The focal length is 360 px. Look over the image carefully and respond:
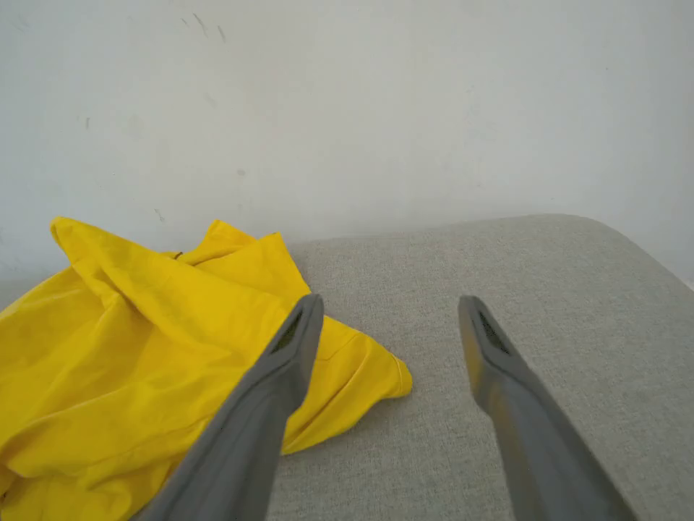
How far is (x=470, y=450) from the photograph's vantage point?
7.25 inches

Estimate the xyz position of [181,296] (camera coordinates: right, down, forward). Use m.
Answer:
(-0.122, 0.027, 0.281)

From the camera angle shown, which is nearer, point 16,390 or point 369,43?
point 16,390

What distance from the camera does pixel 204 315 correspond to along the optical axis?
0.27 metres

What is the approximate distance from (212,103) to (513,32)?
332 mm

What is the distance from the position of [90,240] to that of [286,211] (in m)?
0.23

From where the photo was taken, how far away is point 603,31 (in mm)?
347

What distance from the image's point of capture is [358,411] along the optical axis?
0.655ft

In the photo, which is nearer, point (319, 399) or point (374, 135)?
point (319, 399)

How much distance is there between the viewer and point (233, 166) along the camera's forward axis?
45.0cm

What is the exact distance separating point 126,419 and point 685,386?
0.32 metres

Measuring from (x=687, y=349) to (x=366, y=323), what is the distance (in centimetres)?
22.8

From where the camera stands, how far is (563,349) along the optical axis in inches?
8.99

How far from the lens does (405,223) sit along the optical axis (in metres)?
0.50

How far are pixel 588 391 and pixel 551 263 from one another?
5.29 inches

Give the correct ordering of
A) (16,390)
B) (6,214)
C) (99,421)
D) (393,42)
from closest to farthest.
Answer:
(99,421)
(16,390)
(393,42)
(6,214)

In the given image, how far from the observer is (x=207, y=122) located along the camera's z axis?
418 mm

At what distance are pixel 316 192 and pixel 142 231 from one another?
24.0cm

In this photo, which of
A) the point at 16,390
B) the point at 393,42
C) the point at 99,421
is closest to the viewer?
the point at 99,421

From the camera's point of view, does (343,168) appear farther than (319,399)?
Yes

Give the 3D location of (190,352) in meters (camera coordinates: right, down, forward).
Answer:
(-0.108, 0.063, 0.261)

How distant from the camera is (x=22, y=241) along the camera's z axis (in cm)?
51.9

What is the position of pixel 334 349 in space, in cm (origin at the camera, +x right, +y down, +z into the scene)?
(-0.8, 5.6, 22.7)
